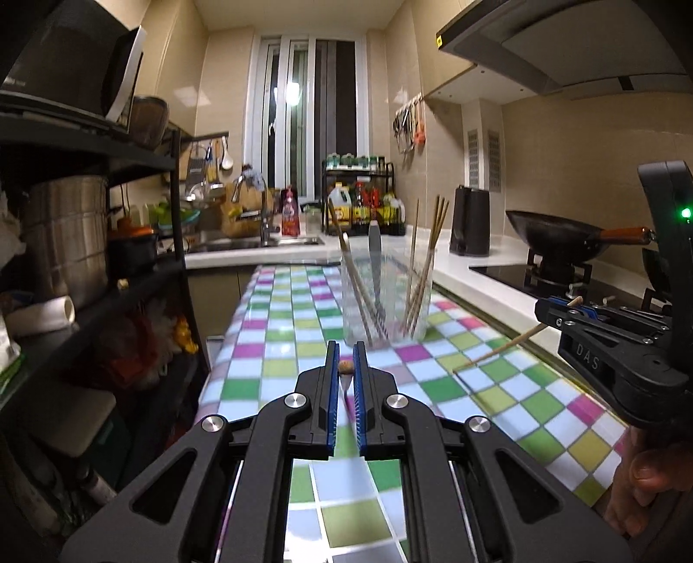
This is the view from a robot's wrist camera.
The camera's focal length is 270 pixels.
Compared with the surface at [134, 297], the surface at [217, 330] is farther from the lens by 47.7 centimetres.
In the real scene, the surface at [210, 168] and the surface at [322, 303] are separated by 124.3 centimetres, point to point.
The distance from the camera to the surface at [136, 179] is 72.4 centimetres.
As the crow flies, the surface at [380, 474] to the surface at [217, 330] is 99.8 centimetres.
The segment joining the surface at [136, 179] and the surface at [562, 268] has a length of 143.3 centimetres.
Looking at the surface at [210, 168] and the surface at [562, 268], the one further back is the surface at [210, 168].
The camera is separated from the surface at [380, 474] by 19.6 centimetres.
